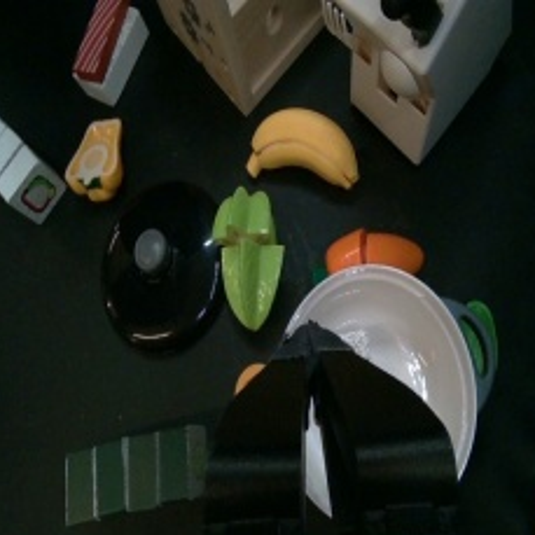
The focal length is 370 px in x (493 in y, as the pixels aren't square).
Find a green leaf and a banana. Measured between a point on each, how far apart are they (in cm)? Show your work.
Green leaf: at (248, 253), depth ≈ 26.0 cm
Banana: at (302, 146), depth ≈ 29.6 cm
Offset across the image ≈ 7.9 cm
Depth offset = 29.6 − 26.0 = 3.6 cm
Distance = √(offset across the image² + depth offset²) = √(7.9² + 3.6²) = 8.7 cm
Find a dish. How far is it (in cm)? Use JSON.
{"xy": [400, 351], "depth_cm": 24.8}
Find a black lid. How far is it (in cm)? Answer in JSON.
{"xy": [157, 262], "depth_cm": 28.1}
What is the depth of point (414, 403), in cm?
8.5
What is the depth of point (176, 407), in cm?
28.5
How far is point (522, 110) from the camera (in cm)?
30.4
